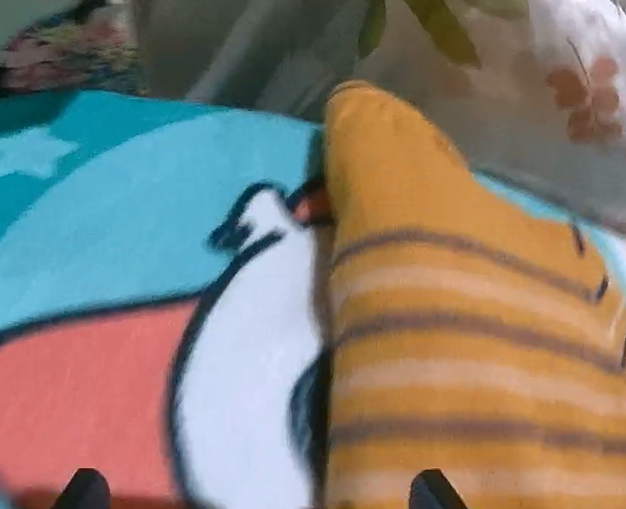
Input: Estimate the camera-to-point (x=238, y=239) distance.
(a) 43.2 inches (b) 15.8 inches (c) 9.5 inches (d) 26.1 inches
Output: c
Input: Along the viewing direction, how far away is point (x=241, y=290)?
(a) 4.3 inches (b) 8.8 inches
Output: b
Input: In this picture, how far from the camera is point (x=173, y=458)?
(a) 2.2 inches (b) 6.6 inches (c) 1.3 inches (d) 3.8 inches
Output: b
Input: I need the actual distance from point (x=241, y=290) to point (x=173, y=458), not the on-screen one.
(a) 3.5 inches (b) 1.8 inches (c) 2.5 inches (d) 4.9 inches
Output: a
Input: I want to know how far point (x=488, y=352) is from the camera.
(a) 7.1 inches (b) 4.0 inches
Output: a
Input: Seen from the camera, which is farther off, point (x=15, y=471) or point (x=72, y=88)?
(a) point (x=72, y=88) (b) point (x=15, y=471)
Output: a
